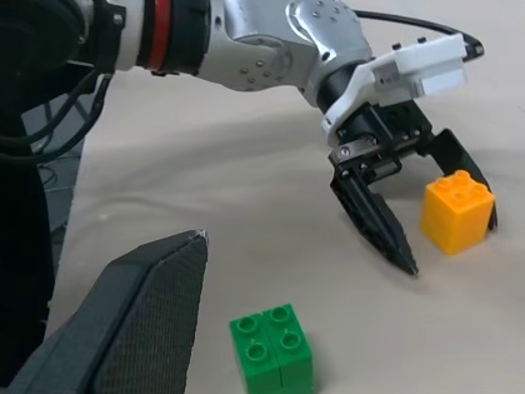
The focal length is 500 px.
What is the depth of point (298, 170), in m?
0.38
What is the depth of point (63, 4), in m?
0.24
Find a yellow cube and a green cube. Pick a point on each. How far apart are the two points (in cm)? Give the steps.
Yellow cube: pixel (458, 204), depth ≈ 29.2 cm
Green cube: pixel (275, 357), depth ≈ 21.1 cm
Difference across the image ≈ 11.7 cm
Depth difference = 29.2 - 21.1 = 8.1 cm
Total distance = √(difference across the image² + depth difference²) = √(11.7² + 8.1²) = 14.2 cm
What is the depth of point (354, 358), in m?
0.25
